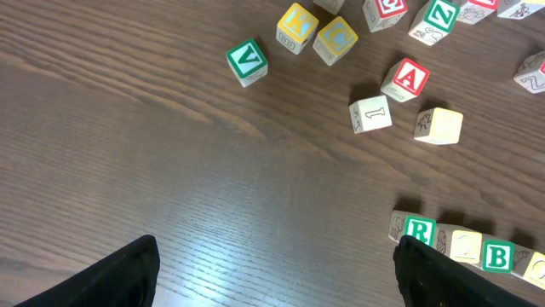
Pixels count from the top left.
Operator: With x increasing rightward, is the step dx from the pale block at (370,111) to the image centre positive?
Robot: no
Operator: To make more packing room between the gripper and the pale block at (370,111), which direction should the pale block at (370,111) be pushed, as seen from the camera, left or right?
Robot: right
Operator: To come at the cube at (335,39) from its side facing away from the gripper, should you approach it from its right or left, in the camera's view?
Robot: right
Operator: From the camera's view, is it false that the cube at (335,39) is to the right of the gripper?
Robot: no
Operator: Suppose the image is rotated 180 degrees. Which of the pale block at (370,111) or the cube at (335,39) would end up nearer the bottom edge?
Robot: the cube
